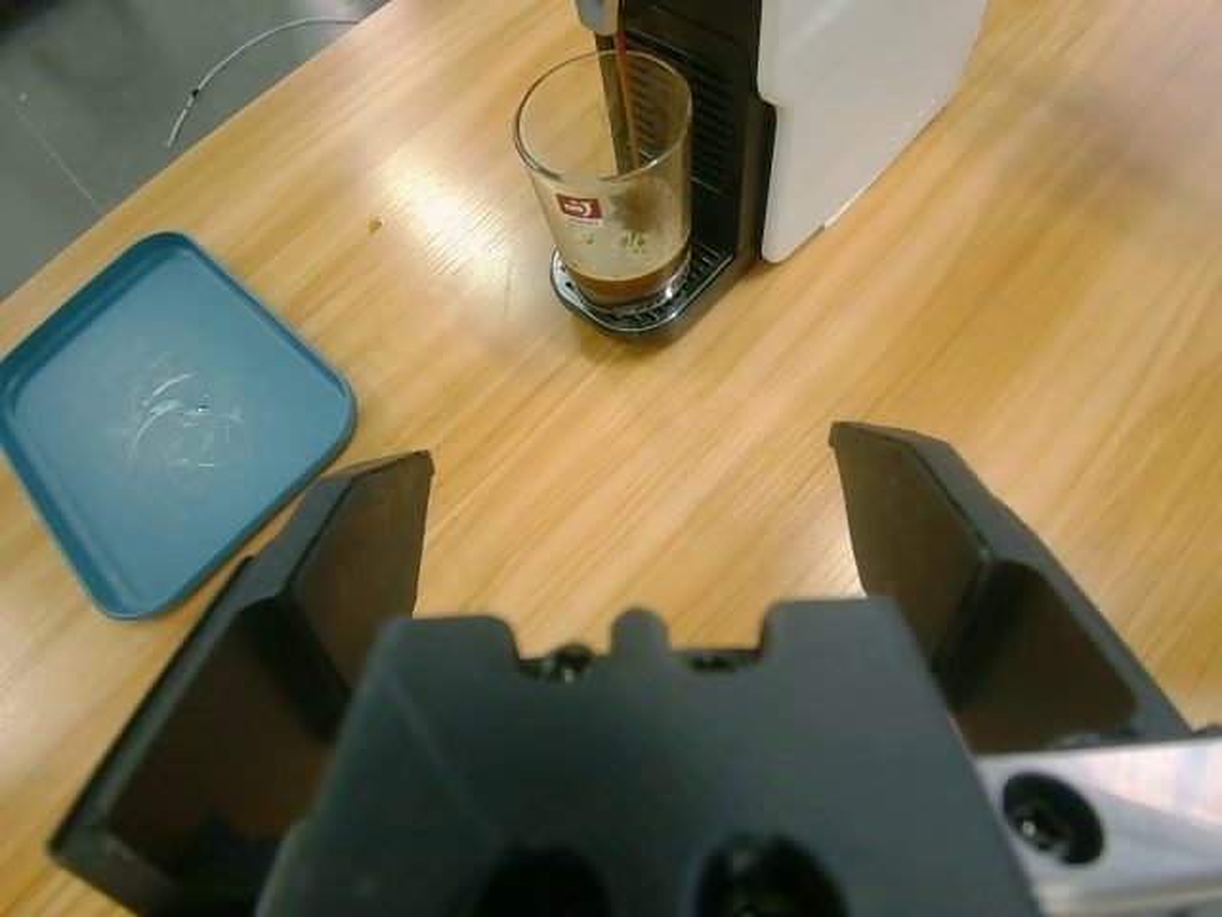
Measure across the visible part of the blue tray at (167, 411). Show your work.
True size ≈ 17.1 cm
Opposite edges: (47, 522), (270, 311)
Apparent size = √((270 − 47)² + (522 − 311)²) = 307 px
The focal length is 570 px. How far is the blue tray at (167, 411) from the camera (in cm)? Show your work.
Distance = focal length × true size ÷ apparent size = 570 × 17.1 ÷ 307 = 31.7 cm
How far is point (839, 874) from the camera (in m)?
0.039
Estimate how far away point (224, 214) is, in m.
0.387
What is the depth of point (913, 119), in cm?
31.8
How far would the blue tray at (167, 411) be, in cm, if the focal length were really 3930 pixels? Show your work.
Distance = focal length × true size ÷ apparent size = 3930 × 17.1 ÷ 307 = 218.9 cm
